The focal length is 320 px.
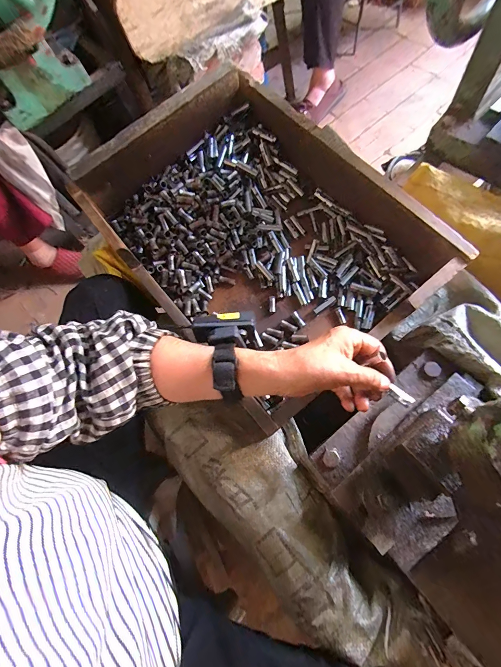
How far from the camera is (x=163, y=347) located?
332 millimetres

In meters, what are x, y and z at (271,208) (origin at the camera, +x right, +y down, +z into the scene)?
(0.033, -0.202, 0.515)

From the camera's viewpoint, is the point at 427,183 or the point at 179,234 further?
the point at 427,183

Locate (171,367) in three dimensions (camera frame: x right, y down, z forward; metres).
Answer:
(-0.081, 0.034, 0.326)

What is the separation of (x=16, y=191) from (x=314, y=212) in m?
0.761

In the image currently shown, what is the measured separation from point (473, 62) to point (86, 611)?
31.17 inches

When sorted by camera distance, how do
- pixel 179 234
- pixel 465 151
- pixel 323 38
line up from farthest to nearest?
pixel 323 38
pixel 465 151
pixel 179 234

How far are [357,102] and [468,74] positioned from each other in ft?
2.717

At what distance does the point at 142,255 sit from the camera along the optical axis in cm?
48.5

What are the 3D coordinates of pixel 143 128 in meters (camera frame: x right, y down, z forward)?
(-0.155, -0.298, 0.463)

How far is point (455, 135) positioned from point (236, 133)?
1.201 ft

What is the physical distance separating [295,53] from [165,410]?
1.595 metres

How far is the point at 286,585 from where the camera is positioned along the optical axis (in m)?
0.373

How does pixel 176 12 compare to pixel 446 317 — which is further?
pixel 176 12

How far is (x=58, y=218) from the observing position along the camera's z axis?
904mm

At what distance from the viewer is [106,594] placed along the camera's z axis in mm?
263

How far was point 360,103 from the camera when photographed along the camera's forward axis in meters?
1.173

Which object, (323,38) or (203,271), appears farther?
(323,38)

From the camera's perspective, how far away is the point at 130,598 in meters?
0.284

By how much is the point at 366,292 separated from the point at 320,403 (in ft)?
1.246

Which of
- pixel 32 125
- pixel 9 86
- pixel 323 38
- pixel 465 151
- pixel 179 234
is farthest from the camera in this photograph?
pixel 323 38

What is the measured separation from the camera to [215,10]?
0.778 metres

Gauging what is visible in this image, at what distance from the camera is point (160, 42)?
773 millimetres
